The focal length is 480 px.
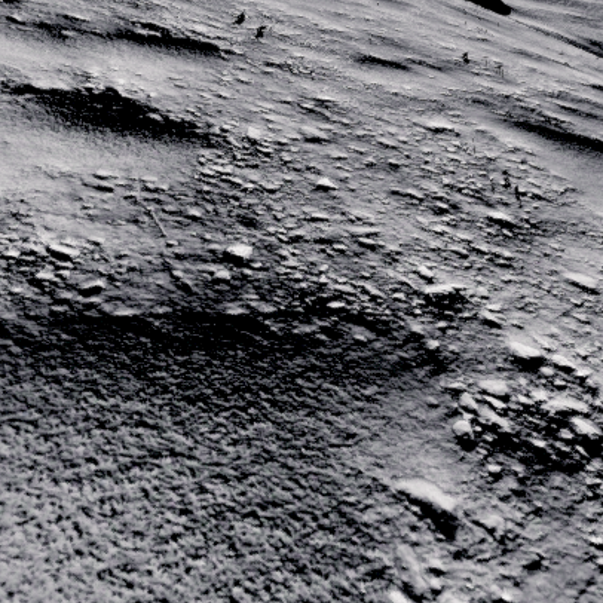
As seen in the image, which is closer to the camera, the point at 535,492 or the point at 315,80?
the point at 535,492

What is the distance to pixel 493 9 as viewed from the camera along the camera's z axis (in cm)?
1129

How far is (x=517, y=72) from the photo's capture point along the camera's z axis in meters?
3.65

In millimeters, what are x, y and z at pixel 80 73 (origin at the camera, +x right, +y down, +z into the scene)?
(-868, -911, 1911)

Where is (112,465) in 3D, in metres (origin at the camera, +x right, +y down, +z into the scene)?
(-0.28, 0.24, 0.75)

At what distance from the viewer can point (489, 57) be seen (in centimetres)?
390

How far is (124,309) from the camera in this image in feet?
3.26

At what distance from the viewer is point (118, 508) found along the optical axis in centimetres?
71

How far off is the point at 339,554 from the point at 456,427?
0.34m

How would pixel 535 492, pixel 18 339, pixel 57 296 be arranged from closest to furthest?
pixel 535 492 < pixel 18 339 < pixel 57 296

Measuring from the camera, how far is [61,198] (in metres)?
1.25

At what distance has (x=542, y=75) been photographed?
377 centimetres

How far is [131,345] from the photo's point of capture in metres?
0.93

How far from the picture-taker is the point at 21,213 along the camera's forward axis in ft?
3.85

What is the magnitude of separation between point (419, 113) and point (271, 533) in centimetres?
218

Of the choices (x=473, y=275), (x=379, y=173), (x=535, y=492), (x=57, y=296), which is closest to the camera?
(x=535, y=492)

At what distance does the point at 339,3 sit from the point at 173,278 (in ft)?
14.8

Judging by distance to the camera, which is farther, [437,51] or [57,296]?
[437,51]

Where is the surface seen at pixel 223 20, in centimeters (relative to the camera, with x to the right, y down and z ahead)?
(-50, -186, 307)

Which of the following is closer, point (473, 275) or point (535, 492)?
point (535, 492)

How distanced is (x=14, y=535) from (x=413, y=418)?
0.64 m

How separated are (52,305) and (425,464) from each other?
767mm

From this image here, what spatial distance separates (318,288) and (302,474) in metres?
0.48
